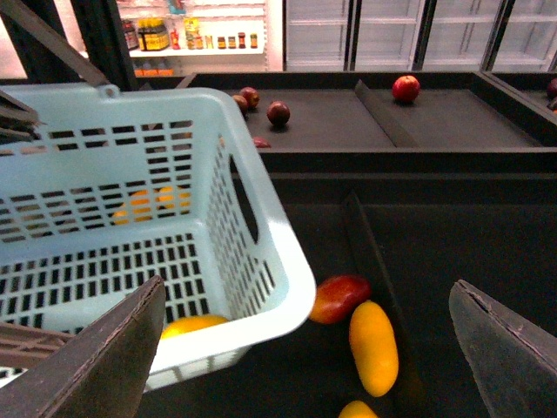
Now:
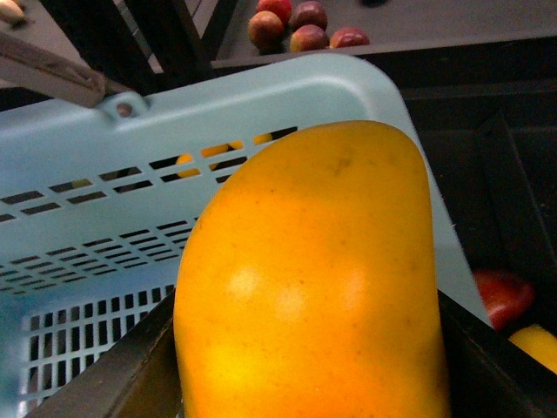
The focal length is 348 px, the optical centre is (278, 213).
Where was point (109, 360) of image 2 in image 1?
on the gripper
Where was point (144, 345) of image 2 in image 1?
on the gripper
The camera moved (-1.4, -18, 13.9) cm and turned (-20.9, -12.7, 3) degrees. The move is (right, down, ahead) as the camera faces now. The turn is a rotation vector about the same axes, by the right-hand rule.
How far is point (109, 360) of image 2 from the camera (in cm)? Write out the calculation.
In image 1: it moves with the camera, so can't triangulate
Depth: about 6.8 cm
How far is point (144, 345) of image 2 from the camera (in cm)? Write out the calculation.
In image 1: it moves with the camera, so can't triangulate
Depth: about 7.4 cm
